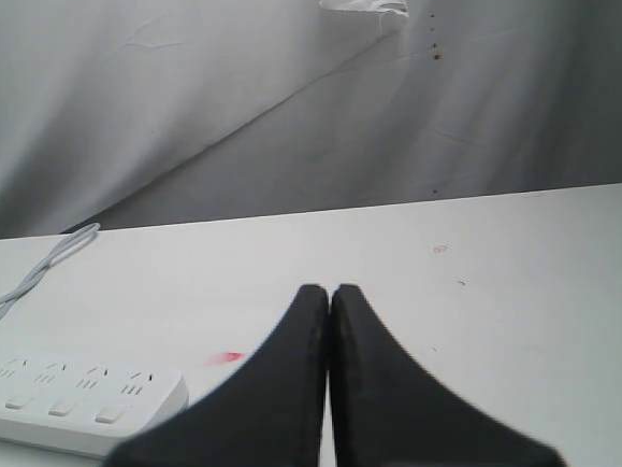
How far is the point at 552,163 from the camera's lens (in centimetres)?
92.6

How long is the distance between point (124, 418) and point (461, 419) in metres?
0.359

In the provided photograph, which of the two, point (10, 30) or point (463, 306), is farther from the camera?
point (10, 30)

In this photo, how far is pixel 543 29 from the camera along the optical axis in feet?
2.734

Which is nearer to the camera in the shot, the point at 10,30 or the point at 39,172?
the point at 10,30

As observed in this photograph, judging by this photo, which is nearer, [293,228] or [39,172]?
[293,228]

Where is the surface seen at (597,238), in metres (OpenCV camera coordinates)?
(0.301, 0.005, 0.555)

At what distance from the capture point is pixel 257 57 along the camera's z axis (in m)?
0.889

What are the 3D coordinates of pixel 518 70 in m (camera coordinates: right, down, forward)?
(0.346, -0.272, 0.869)

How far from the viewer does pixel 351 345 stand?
0.089 meters

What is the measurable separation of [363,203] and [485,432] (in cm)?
95.5

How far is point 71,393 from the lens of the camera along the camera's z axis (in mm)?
412

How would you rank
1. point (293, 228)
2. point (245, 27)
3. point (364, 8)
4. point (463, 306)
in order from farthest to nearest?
point (245, 27)
point (364, 8)
point (293, 228)
point (463, 306)

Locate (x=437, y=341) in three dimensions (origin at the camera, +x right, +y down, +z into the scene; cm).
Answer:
(10.6, 9.0, 44.7)

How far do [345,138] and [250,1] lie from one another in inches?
11.00

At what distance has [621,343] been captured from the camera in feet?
1.357

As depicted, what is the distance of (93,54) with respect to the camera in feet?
2.937

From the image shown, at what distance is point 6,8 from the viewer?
867 mm

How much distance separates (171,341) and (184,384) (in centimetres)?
10.7

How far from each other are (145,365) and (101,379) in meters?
0.033

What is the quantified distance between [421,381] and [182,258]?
0.603 metres

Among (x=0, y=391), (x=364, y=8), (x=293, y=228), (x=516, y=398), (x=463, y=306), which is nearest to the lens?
(x=516, y=398)

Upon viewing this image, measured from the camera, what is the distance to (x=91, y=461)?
38.7 centimetres
